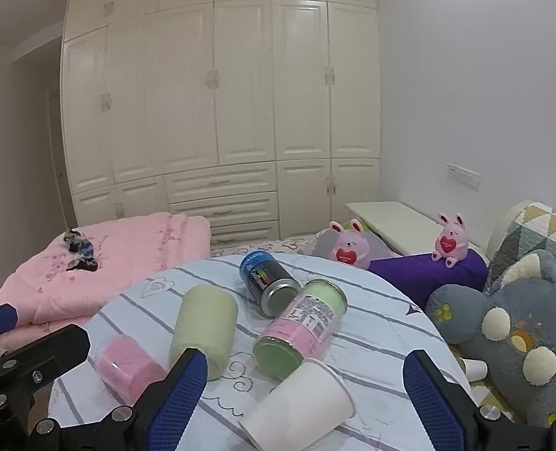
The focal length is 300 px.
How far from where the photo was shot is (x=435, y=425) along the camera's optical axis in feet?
0.222

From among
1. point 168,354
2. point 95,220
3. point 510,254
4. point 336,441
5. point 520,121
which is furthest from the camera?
point 95,220

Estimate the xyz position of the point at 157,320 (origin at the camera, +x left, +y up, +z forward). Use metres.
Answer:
(0.190, -0.140, 0.420)

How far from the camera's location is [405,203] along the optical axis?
6.093 feet

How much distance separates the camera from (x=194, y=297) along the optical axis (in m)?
0.354

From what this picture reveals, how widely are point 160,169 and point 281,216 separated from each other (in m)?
0.954

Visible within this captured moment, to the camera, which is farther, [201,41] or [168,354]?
[201,41]

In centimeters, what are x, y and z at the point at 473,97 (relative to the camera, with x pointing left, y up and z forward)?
(-88.0, 65.1, 108.6)

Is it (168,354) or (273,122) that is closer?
(168,354)

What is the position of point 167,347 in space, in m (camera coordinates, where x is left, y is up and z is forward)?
(0.155, -0.160, 0.363)

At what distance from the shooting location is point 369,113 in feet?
6.717

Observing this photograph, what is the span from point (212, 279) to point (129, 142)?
180.3 cm

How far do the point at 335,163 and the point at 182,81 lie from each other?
1257 mm

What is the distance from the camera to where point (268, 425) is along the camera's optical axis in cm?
19.4

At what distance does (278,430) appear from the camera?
191 mm

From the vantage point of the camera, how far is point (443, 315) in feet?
2.369

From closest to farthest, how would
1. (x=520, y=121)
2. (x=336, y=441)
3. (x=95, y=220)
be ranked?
(x=336, y=441)
(x=520, y=121)
(x=95, y=220)

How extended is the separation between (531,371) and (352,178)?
1.895 meters

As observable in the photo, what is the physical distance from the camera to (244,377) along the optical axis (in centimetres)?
30.8

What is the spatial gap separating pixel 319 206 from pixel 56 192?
3.229 m

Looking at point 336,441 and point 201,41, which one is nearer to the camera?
point 336,441

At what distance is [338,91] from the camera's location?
1.973m

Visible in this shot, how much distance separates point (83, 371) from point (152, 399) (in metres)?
0.358
